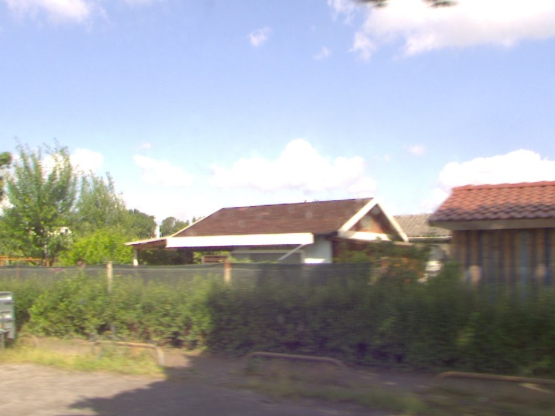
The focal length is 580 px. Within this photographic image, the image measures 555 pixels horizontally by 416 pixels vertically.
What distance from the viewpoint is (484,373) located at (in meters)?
8.01

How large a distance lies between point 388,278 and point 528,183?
4.52m

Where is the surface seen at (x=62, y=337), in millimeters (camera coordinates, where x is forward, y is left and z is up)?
(12199, 4687, -2717)

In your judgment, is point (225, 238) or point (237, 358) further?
point (225, 238)

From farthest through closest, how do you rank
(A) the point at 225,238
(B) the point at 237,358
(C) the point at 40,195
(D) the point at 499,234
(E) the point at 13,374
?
(C) the point at 40,195 > (A) the point at 225,238 > (D) the point at 499,234 > (B) the point at 237,358 > (E) the point at 13,374

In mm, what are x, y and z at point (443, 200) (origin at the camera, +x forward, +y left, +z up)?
(12109, -3432, 140)

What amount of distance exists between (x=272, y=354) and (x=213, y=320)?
4.30 feet

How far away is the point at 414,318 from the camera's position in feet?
27.8

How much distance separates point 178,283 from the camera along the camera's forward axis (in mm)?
11763

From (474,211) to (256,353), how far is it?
17.5 ft

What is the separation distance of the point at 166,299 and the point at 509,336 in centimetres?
610

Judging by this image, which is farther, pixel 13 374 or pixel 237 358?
pixel 237 358

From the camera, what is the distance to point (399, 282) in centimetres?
991

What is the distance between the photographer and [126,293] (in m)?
11.5

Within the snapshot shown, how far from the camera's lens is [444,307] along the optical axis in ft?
27.7

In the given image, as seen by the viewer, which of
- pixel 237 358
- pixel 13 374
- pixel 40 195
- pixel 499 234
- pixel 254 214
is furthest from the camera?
pixel 40 195

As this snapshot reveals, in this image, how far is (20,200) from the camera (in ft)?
60.1

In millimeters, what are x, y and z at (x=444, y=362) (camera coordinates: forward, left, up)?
(8535, -2507, -2230)

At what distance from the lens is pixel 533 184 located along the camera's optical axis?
39.7ft

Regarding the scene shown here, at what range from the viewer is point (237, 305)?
10020mm

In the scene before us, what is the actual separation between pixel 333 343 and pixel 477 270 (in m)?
3.42

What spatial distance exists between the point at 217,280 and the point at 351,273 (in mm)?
2787

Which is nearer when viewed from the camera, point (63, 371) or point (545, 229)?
point (63, 371)
